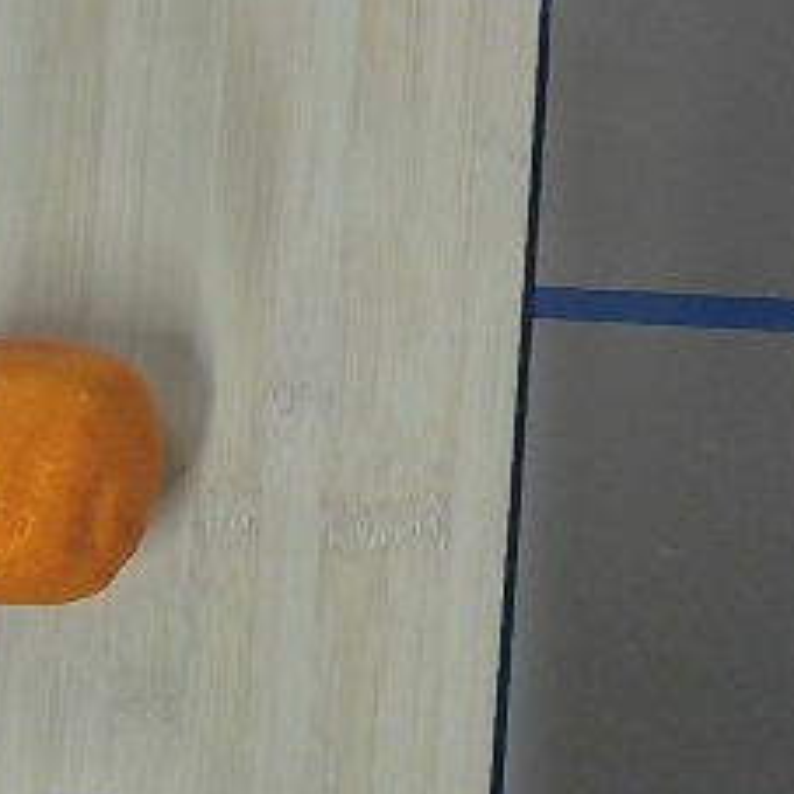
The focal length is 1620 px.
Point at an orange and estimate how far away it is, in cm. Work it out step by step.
Position in the image: (22, 452)
Edges: (22, 341), (22, 603)
Apparent size = 603 - 341 = 262 px
True size ≈ 7.1 cm
Distance = focal length * true size / apparent size = 1620 * 7.1 / 262 = 43.9 cm
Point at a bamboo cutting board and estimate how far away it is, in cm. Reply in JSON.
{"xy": [250, 183], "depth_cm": 48.6}
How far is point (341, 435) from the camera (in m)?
0.49
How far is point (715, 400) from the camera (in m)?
0.49
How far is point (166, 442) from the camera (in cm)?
48.8
